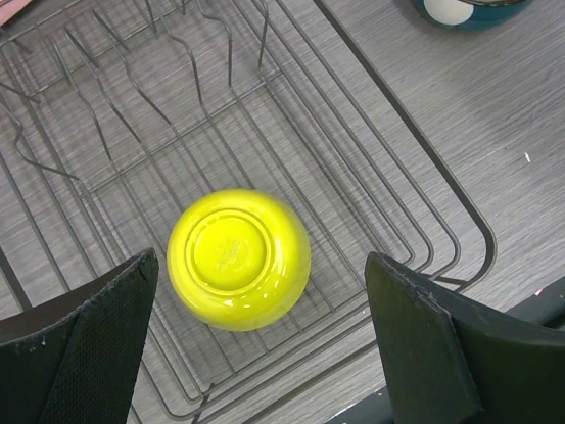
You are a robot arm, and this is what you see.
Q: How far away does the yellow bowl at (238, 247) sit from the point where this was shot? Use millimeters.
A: I'd estimate 271 millimeters.
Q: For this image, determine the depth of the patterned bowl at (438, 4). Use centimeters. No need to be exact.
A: Approximately 32 centimeters.
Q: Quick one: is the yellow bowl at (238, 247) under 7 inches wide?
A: yes
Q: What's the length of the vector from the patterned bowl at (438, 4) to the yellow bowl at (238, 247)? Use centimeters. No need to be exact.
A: I'd say 25 centimeters.
